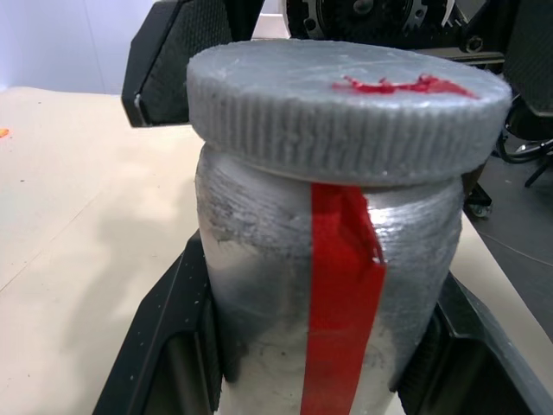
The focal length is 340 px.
### the camera and the spot at pixel (473,314) more than 0.1 metres apart? Reply YES or NO.
NO

### Camera distance of the spot at pixel (50,371) in m?
0.205 metres

### what depth is the spot at pixel (155,53) at
I need it in m.
0.061 metres

